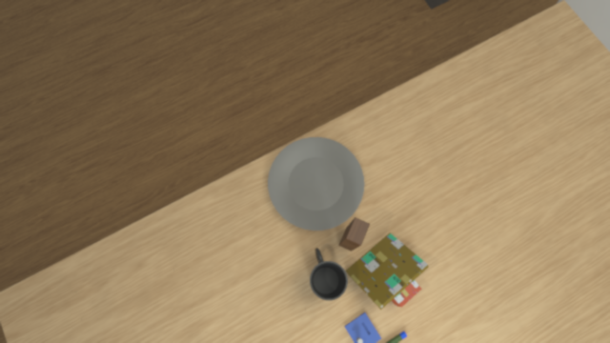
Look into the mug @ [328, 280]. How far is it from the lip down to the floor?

about 10.2 centimeters

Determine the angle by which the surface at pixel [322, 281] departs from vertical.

about 90 deg

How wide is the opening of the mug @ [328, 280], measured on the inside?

about 7.8 centimeters

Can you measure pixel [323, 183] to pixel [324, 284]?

about 26.0 centimeters

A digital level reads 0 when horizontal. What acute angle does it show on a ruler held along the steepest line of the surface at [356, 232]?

about 0 deg

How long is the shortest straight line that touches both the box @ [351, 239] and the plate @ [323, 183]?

about 1.3 centimeters

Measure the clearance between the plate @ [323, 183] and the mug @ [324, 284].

about 5.6 centimeters

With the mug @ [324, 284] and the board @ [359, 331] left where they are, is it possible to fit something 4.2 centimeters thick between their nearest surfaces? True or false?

true

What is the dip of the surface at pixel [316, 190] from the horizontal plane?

about 0 deg

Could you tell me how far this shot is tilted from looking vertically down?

about 16 deg

